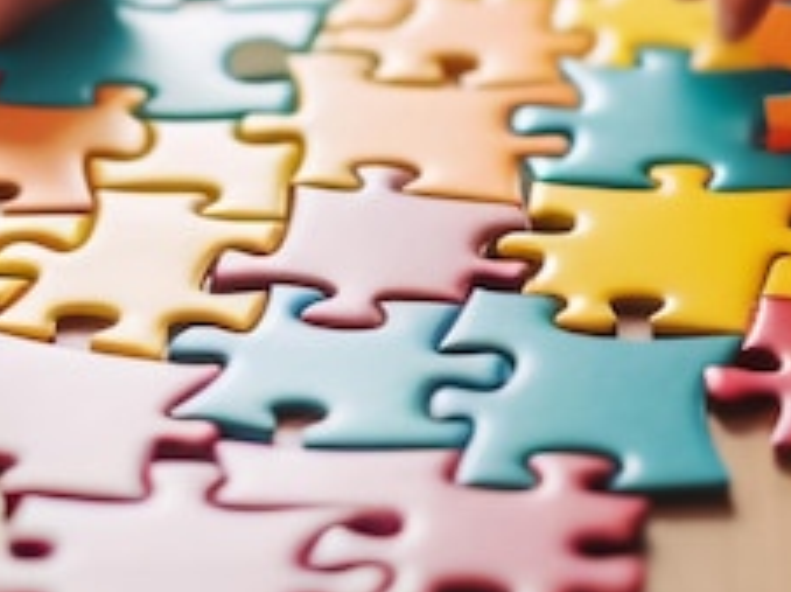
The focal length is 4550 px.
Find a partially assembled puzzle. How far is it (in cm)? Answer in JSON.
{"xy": [390, 260], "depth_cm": 77.4}
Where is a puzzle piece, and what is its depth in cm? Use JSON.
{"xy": [463, 534], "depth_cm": 71.1}
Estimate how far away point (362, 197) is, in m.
0.792
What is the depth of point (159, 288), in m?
0.767
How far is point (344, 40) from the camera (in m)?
0.846
